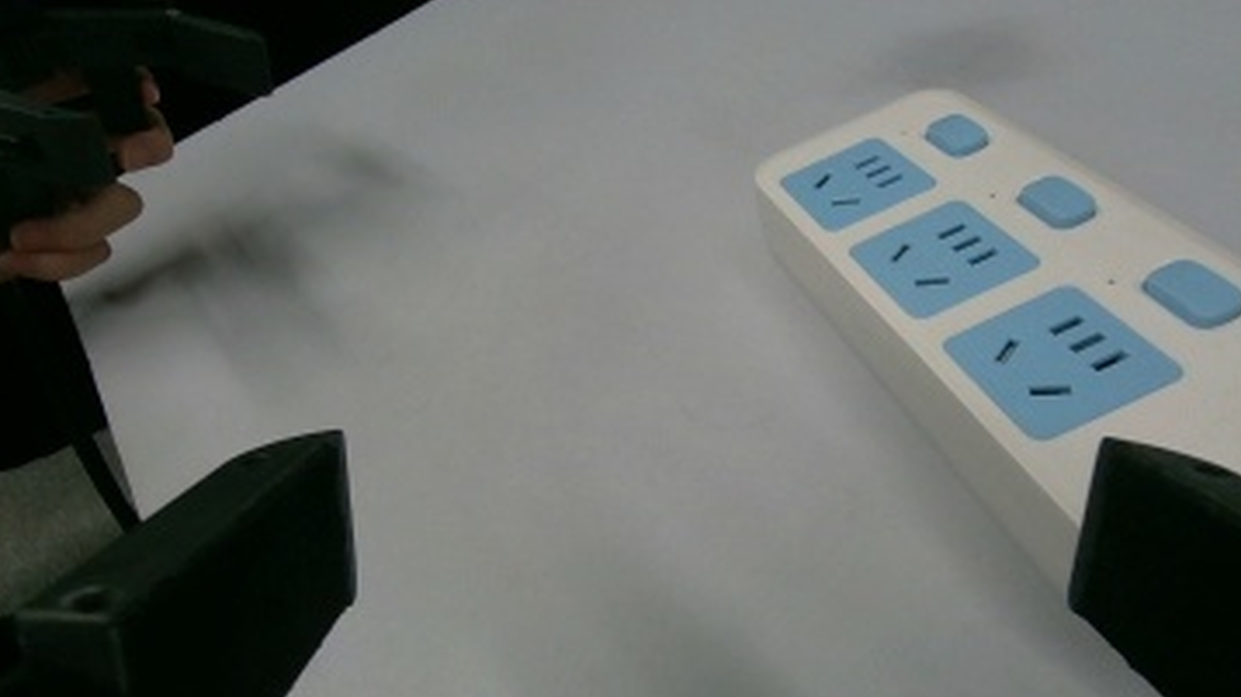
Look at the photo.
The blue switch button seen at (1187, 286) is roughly 0.7 in across.
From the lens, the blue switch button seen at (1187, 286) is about 6.2 in away.
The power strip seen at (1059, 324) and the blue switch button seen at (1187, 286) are 1.0 in apart.
